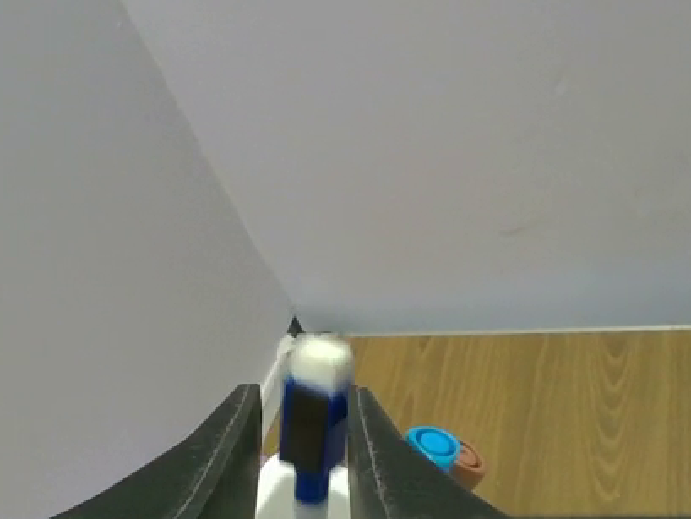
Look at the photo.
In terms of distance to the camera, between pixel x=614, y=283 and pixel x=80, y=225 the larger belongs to pixel x=614, y=283.
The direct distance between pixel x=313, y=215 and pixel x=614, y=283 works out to 10.9 in.
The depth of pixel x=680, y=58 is 17.6 in.
